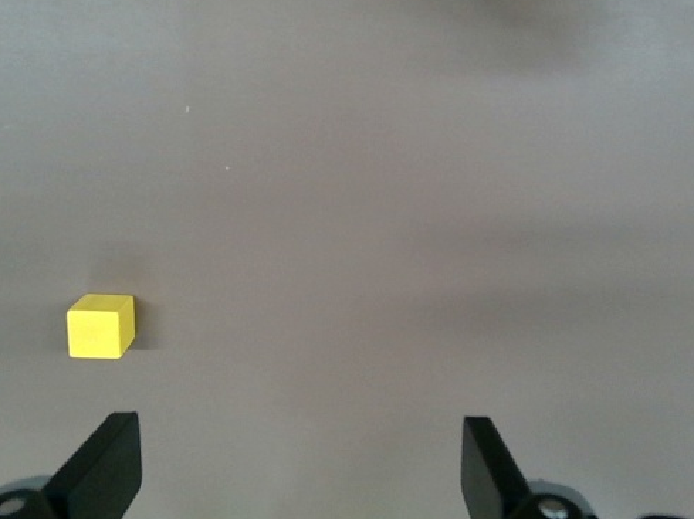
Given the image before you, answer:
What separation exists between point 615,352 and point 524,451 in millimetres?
156

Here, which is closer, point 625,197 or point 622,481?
point 625,197

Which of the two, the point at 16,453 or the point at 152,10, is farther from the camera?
the point at 16,453

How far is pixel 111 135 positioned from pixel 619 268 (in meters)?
0.546

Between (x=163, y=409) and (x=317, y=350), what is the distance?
0.181 meters

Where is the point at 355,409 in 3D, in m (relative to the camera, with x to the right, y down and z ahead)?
(0.009, 0.167, 0.624)

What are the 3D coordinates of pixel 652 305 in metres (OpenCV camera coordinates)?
(0.339, 0.051, 0.612)

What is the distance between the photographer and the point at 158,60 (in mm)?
508

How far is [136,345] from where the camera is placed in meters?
0.587

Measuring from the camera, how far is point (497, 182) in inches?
22.13

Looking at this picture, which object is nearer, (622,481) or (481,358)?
(481,358)

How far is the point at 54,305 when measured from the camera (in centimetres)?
56.9

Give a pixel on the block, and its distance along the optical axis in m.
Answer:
(98, 325), 0.531 m

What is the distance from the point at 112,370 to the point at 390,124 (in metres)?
0.393

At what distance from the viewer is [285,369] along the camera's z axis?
605 mm

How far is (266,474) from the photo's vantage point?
640 millimetres

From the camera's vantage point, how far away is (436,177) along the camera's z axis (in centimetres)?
55.7

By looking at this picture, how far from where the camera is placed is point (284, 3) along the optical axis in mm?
501
